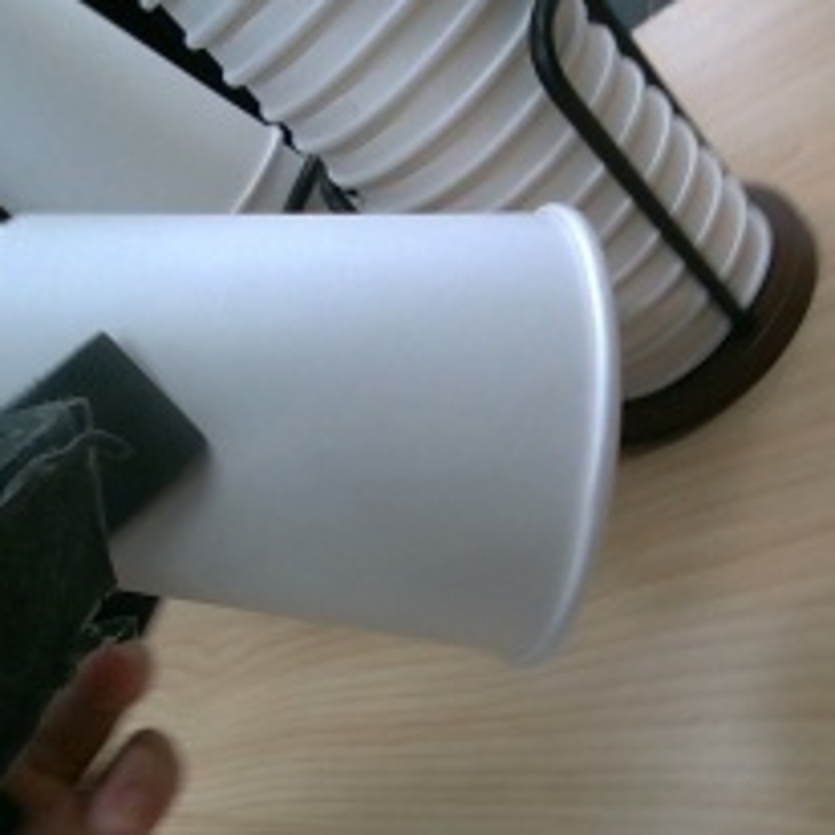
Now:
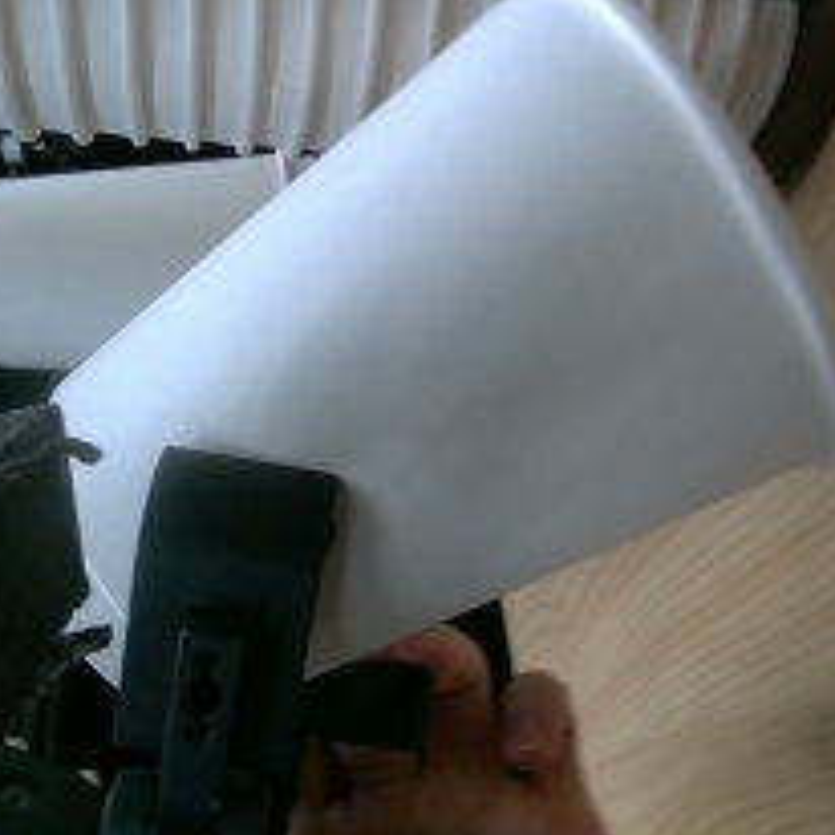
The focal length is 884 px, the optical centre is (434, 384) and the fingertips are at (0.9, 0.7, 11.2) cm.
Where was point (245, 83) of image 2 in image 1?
[323, 75]
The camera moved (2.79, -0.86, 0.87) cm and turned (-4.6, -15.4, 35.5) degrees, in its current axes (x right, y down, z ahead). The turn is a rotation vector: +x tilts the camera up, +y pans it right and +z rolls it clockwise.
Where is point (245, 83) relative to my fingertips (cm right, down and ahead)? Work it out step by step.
In image 1: (323, 75)
Lens distortion: small
With the camera's turn undone = (323, 75) rotated by (4.6, 15.4, -35.5) degrees = (366, 59)
Disparity in x = 366 - 245 = 121 px
Pixels from centre = 366 - 434 = -68 px
Depth = (focal length * move right - pixels from centre * move ahead) / disparity = (884 * 2.79 - (-68) * 0.87) / 121 = (2466.36 - (-59.16)) / 121 = 2525.52 / 121 = 20.9 cm
Right of the camera = (x - centre x) * depth / focal length = (245 - 434) * 20.9 / 884 = -4.5 cm
Down from the camera = (y - centre y) * depth / focal length = (83 - 384) * 20.9 / 884 = -7.1 cm
From the fingertips = (right, down, depth) - fingertips = (-4.5, -7.1, 20.9) - (0.9, 0.7, 11.2) = (-5.4, -7.8, 9.7) cm
Between the fingers? no
